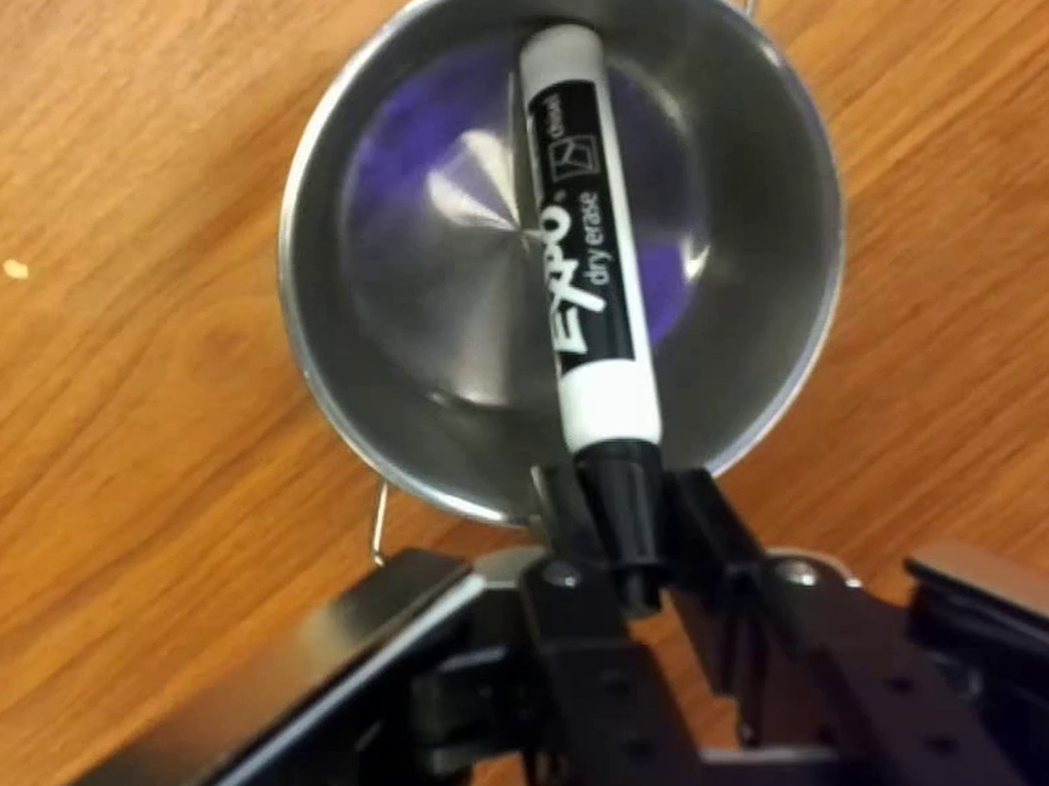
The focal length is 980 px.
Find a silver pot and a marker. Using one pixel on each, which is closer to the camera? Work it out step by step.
Silver pot: pixel (415, 302), depth ≈ 20.9 cm
Marker: pixel (599, 331), depth ≈ 16.8 cm
Depths: 16.8 < 20.9
Answer: marker
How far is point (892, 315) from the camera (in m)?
0.230
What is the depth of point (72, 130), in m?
0.217
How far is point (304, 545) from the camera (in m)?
0.242
